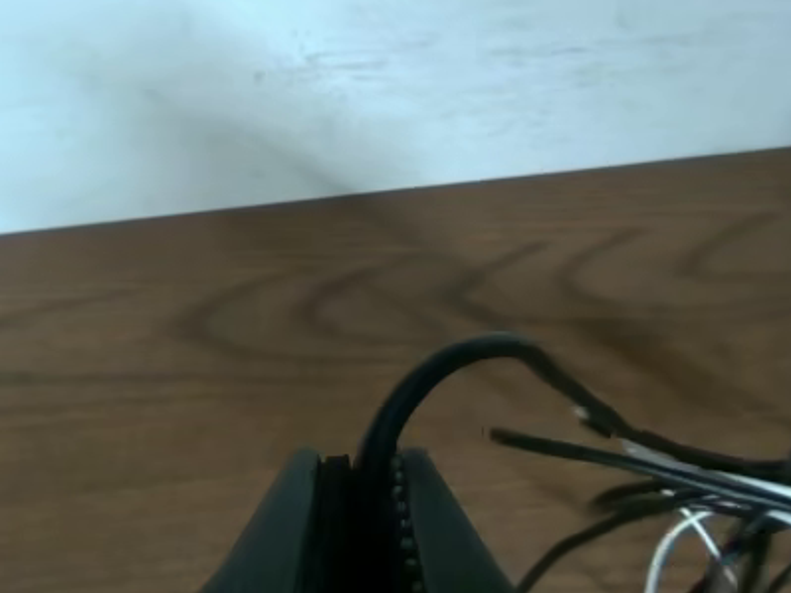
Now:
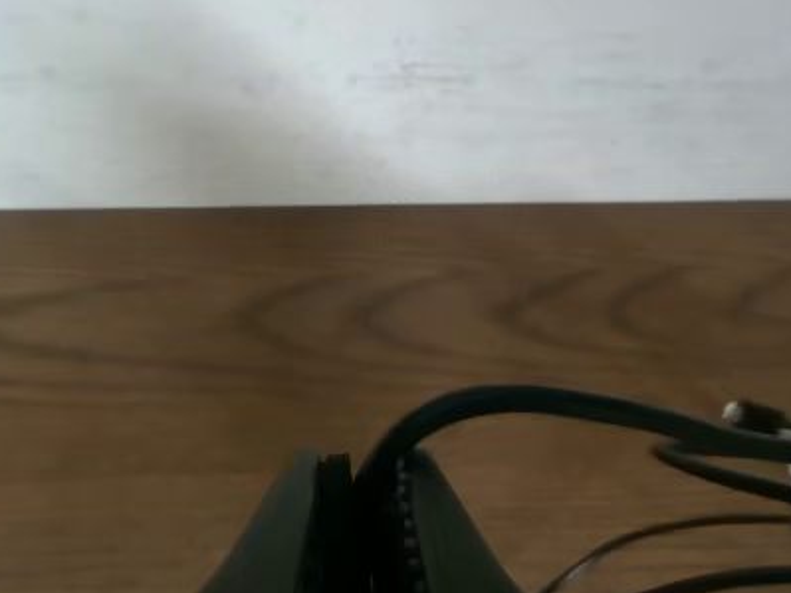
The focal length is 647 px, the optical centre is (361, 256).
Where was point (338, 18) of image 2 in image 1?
[229, 16]
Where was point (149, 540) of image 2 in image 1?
[98, 556]
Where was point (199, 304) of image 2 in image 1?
[139, 316]
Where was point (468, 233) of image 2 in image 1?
[409, 218]
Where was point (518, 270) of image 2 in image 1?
[461, 251]
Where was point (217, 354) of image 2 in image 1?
[159, 364]
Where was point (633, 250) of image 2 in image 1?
[579, 220]
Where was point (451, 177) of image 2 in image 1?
[383, 164]
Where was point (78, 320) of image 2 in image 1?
[19, 343]
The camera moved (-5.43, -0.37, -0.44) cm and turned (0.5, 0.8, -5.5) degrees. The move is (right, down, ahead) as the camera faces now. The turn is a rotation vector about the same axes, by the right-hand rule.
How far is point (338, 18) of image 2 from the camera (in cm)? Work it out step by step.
Match in image 1: (229, 16)
Lens distortion: small
With the camera's turn undone = (229, 16) rotated by (-0.5, -0.8, 5.5) degrees = (243, 10)
Shift in x = 243 - 338 = -95 px
Pixels from centre = 243 - 361 = -118 px
Depth = (focal length × move right - pixels from centre × move ahead) / shift = (647 × (-5.43) - (-118) × (-0.44)) / (-95) = (-3513.21 - 51.92) / (-95) = -3565.13 / (-95) = 37.5 cm
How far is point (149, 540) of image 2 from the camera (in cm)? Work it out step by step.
Match in image 1: (98, 556)
Lens distortion: small
With the camera's turn undone = (98, 556) rotated by (-0.5, -0.8, 5.5) degrees = (58, 537)
Shift in x = 58 - 149 = -91 px
Pixels from centre = 58 - 361 = -303 px
Depth = (focal length × move right - pixels from centre × move ahead) / shift = (647 × (-5.43) - (-303) × (-0.44)) / (-91) = (-3513.21 - 133.32) / (-91) = -3646.53 / (-91) = 40.1 cm
